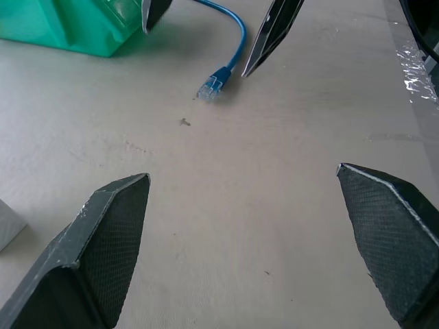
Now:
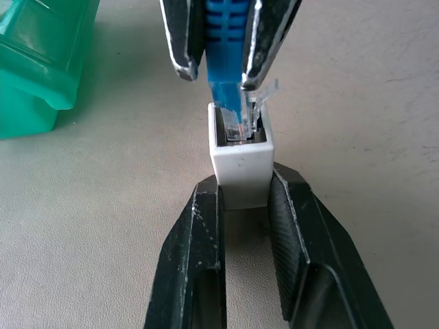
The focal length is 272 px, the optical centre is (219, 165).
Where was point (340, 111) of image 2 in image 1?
[249, 95]
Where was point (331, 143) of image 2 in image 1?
[233, 106]
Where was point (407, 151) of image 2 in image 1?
[269, 120]
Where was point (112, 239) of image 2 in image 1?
[106, 110]
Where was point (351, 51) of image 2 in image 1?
[279, 73]
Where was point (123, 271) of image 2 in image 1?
[104, 122]
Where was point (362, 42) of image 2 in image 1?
[289, 70]
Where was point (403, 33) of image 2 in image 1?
[316, 73]
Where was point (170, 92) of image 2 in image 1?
[170, 63]
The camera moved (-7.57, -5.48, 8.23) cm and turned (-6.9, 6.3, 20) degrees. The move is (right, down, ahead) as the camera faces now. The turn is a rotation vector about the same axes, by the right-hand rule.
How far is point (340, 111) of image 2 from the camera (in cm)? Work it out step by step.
Match in image 1: (249, 95)
Lens distortion: small
With the camera's turn undone = (249, 95) rotated by (6.9, -6.3, -20) degrees = (188, 58)
Disparity in x = 188 − 340 = -152 px
Pixels from centre = 188 − 219 = -31 px
Depth = (focal length × move right − pixels from centre × move ahead) ÷ disparity = (272 × (-7.57) − (-31) × 8.23) ÷ (-152) = (-2059.04 − (-255.13)) ÷ (-152) = -1803.91 ÷ (-152) = 11.9 cm
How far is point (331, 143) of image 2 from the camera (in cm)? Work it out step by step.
Match in image 1: (233, 106)
Lens distortion: small
With the camera's turn undone = (233, 106) rotated by (6.9, -6.3, -20) degrees = (176, 75)
Disparity in x = 176 − 331 = -155 px
Pixels from centre = 176 − 219 = -43 px
Depth = (focal length × move right − pixels from centre × move ahead) ÷ disparity = (272 × (-7.57) − (-43) × 8.23) ÷ (-155) = (-2059.04 − (-353.89)) ÷ (-155) = -1705.15 ÷ (-155) = 11.0 cm
